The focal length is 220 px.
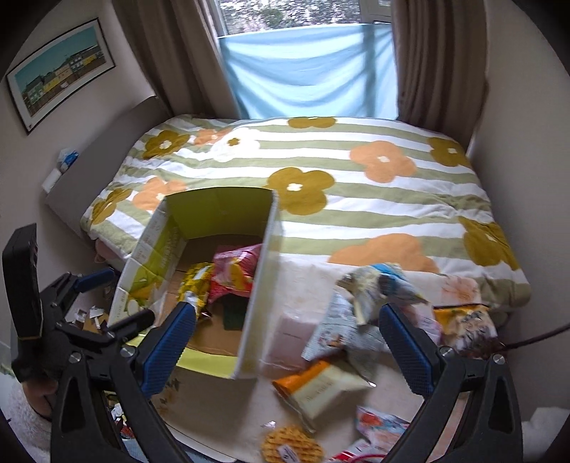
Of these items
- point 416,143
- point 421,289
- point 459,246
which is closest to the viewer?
point 421,289

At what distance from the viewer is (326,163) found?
83.0 cm

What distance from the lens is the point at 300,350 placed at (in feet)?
0.954

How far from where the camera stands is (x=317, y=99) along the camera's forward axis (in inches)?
46.88

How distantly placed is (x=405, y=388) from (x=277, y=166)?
850mm

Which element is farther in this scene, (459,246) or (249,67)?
(249,67)

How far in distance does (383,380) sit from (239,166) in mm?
920

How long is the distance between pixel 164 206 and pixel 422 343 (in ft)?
1.530

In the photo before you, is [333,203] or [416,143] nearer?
[333,203]

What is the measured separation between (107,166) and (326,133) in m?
1.233

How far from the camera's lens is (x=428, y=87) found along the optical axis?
2.489 ft

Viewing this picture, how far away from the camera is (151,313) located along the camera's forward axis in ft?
0.493

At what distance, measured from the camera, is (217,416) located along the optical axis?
26.4cm

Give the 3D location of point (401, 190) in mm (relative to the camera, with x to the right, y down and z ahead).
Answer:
(423, -186, 700)

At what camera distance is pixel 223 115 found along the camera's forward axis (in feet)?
4.379

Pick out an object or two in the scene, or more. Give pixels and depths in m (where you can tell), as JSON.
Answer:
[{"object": "round waffle snack", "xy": [290, 443]}, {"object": "green-striped flowered quilt", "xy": [356, 185], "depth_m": 0.742}, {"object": "yellow snack bag", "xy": [194, 285], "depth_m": 0.359}, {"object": "pink bag", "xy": [235, 267], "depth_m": 0.340}, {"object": "open yellow-green cardboard box", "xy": [156, 245], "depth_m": 0.386}, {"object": "blue cloth", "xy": [310, 67], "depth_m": 1.013}]

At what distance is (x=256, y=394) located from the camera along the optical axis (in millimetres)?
285

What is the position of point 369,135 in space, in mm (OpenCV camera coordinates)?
(393, -489, 878)
